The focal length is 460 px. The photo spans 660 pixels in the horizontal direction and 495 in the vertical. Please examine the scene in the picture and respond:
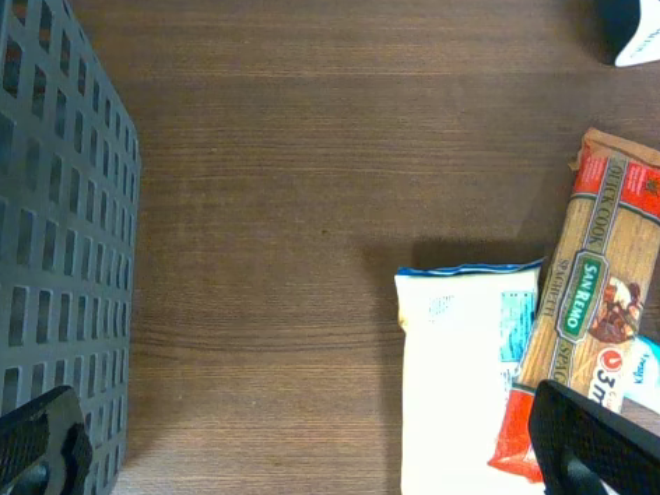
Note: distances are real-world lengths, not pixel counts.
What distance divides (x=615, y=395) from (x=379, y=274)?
0.213 m

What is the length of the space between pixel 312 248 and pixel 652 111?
36.8cm

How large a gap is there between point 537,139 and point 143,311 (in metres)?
0.414

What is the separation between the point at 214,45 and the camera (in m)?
0.460

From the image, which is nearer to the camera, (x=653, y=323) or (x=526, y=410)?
(x=526, y=410)

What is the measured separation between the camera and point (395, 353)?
0.414 metres

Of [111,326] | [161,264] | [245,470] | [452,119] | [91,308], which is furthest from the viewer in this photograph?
[452,119]

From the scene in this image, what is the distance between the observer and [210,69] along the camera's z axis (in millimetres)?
456

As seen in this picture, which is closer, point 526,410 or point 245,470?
point 526,410

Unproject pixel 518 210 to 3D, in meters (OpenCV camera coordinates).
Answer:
(0.179, -0.036, 0.443)

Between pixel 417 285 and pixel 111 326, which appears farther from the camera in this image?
pixel 417 285

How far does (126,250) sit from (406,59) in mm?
328

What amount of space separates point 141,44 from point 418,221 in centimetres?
33.5

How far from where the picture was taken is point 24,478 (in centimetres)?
7.8

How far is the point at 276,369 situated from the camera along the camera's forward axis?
407 millimetres

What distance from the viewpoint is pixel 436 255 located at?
0.432m

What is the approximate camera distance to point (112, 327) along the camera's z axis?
334 mm

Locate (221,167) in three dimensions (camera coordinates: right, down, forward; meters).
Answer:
(-0.106, -0.078, 0.439)

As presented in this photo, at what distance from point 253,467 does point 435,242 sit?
10.27 inches

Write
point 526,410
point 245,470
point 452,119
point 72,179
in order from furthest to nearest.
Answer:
1. point 452,119
2. point 245,470
3. point 526,410
4. point 72,179

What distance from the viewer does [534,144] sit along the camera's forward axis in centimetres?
45.5

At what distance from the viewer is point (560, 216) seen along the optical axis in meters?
0.443

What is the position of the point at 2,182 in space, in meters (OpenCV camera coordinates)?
(-0.132, -0.026, 0.176)
